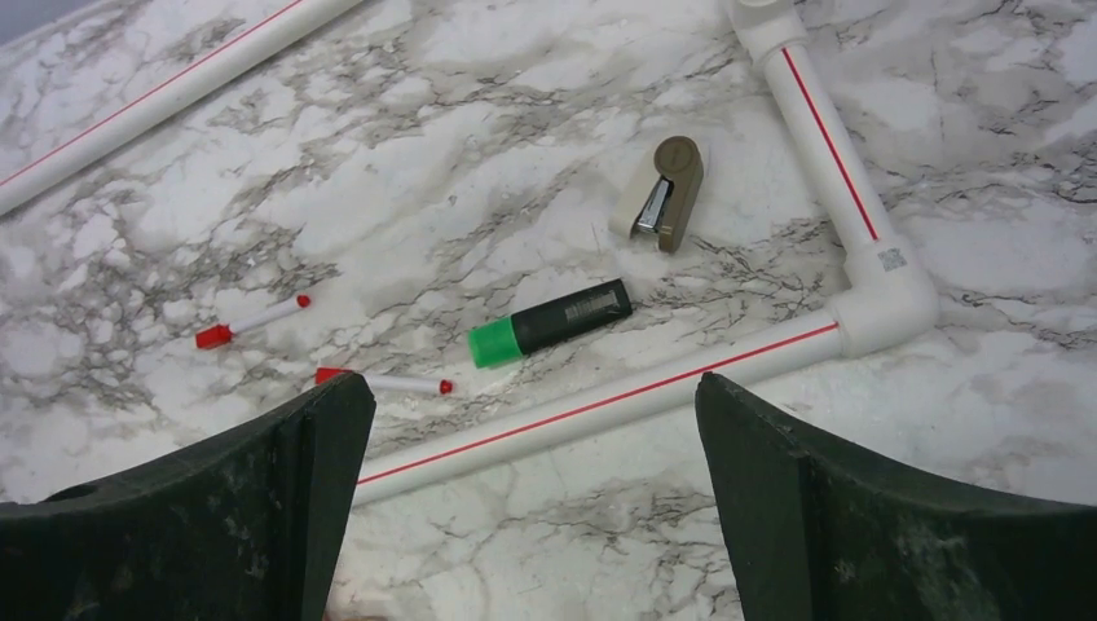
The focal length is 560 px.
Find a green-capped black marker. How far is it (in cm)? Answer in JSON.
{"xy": [565, 317], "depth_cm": 34.2}
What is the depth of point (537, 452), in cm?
34.9
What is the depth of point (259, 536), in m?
0.09
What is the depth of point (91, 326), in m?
0.50
